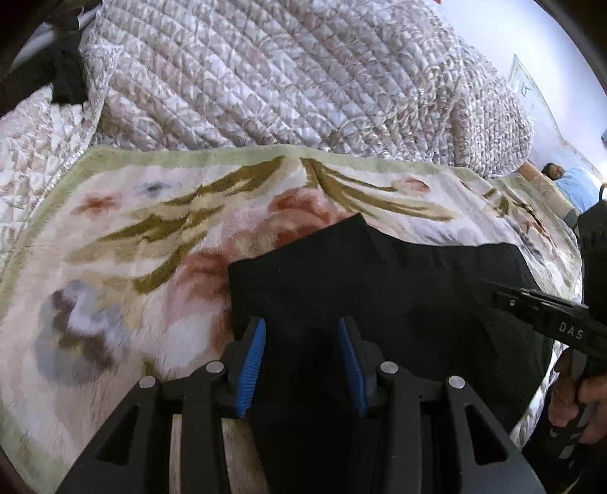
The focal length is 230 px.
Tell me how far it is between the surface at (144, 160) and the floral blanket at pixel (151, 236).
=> 19.4cm
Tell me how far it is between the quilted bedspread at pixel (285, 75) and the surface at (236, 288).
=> 40.5cm
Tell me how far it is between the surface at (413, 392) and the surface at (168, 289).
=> 17.1cm
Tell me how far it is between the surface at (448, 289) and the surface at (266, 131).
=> 38.3cm
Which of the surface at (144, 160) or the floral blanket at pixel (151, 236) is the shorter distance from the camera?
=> The floral blanket at pixel (151, 236)
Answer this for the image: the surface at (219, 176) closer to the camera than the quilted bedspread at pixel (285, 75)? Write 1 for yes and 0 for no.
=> 1
